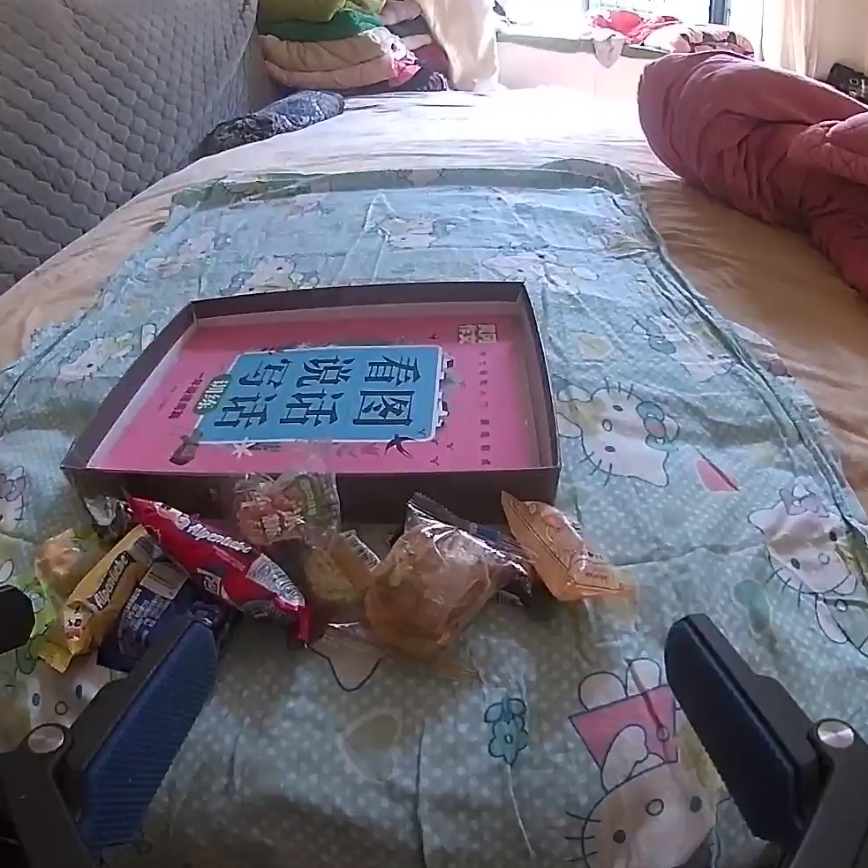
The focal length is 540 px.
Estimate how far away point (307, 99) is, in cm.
125.4
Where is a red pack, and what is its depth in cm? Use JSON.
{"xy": [231, 569], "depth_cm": 23.1}
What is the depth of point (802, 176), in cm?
56.0
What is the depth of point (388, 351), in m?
0.413
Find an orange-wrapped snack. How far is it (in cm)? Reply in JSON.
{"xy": [570, 569], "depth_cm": 22.8}
